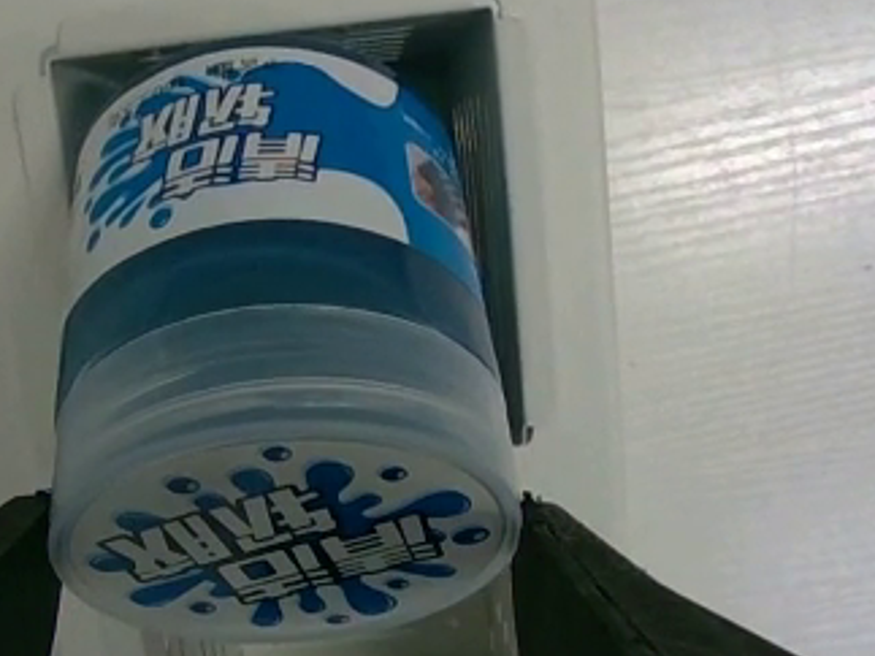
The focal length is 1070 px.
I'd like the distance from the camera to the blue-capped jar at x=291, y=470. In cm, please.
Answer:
12.0 cm
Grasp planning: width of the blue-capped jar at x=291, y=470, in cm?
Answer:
5.5 cm
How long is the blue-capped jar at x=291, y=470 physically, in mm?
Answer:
82 mm
